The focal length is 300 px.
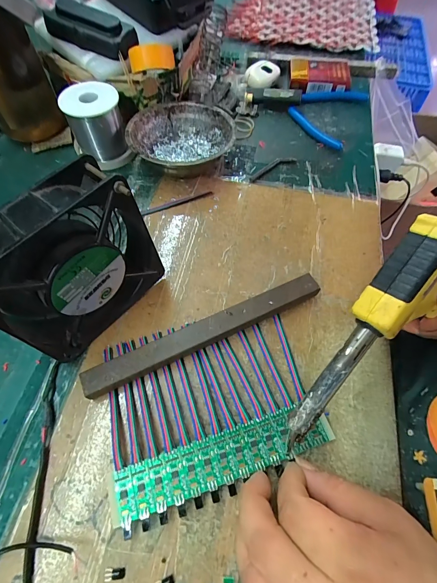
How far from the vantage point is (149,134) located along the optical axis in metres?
0.39

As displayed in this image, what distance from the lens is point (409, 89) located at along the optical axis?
126.4cm

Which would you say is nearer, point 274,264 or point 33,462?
point 33,462

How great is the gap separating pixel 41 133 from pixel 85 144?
0.321ft

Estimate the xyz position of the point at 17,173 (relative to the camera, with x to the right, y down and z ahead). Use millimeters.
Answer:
(-251, -147, 375)

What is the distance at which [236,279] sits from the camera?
0.30 metres

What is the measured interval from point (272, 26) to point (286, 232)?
48.1cm

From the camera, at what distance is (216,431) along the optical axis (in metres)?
0.23

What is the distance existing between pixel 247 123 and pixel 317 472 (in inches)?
16.83

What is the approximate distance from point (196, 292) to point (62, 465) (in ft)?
0.57

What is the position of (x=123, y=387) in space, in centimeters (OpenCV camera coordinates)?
(-7.7, 7.9, 24.5)

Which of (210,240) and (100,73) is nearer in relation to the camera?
(210,240)

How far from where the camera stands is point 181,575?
19.1 cm

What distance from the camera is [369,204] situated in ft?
1.16

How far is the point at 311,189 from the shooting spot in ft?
1.20

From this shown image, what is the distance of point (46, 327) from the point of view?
223 mm

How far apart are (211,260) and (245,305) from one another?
0.07 m

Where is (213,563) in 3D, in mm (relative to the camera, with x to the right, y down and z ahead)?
(-3, 176, 194)

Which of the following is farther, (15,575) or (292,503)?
(15,575)

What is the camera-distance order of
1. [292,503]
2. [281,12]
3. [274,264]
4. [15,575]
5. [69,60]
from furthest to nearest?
[281,12]
[69,60]
[274,264]
[15,575]
[292,503]

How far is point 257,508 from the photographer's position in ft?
0.57

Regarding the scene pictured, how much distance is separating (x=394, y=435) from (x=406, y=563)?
10.1 centimetres

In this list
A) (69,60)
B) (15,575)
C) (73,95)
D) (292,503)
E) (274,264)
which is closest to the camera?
(292,503)
